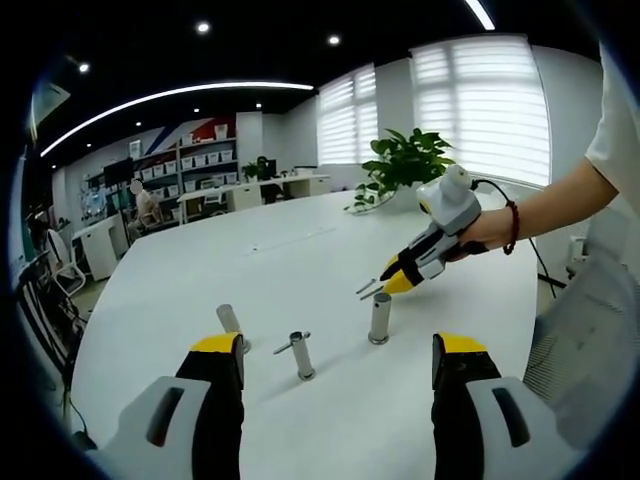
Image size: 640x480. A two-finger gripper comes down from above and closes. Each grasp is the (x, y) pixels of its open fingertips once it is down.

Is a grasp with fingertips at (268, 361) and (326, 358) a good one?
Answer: Yes

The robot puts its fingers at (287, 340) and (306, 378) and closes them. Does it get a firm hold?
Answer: Yes

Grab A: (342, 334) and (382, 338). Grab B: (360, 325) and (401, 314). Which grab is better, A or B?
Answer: B

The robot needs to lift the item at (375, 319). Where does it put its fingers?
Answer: [[362, 316], [398, 319]]

